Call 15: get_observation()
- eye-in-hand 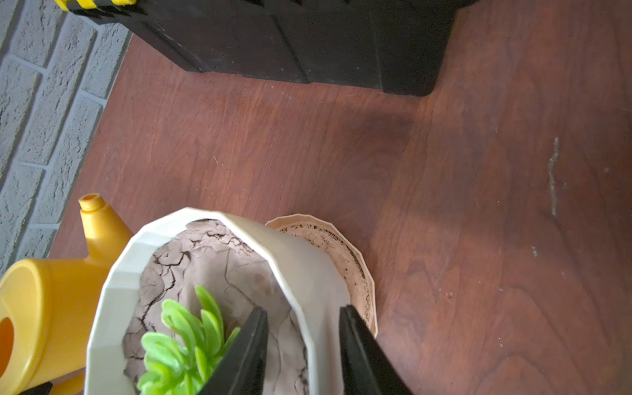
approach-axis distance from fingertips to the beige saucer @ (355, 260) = 8.7 centimetres
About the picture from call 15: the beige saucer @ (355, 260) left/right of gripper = right
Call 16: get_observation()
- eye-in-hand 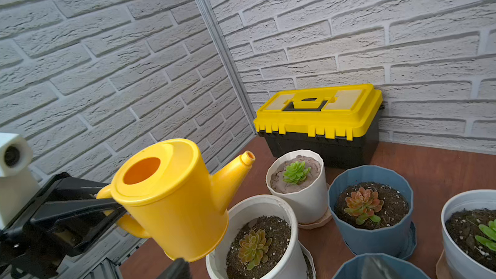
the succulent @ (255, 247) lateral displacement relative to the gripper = left: 4.2 centimetres
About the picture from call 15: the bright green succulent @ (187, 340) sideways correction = left: 5.4 centimetres
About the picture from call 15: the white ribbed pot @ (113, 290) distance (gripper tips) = 11.7 centimetres
